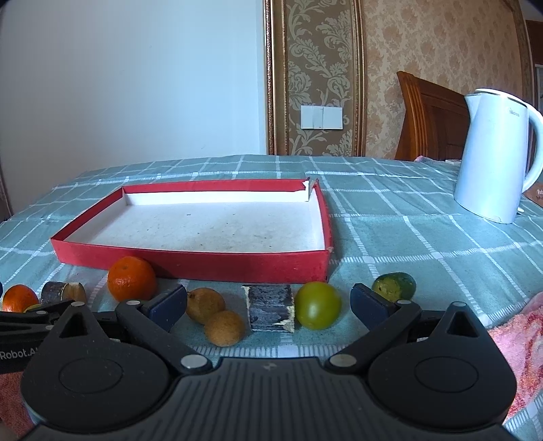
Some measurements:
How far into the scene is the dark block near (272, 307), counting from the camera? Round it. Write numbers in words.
Sixteen centimetres
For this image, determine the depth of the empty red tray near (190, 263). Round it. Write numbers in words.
Twenty-one centimetres
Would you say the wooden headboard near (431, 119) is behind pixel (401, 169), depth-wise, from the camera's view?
Yes
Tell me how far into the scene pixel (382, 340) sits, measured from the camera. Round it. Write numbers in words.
Six centimetres
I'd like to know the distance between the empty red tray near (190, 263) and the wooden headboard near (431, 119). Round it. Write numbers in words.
One hundred twenty-two centimetres
